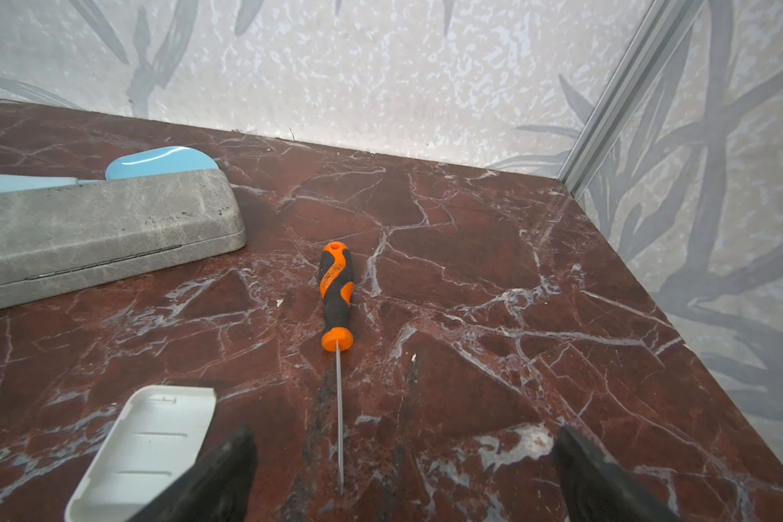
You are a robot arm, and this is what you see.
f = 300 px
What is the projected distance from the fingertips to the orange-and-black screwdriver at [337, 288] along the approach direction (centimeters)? 12.2
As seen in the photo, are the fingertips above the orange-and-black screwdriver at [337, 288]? no
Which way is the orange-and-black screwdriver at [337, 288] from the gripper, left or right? left
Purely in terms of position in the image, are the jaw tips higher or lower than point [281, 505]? higher
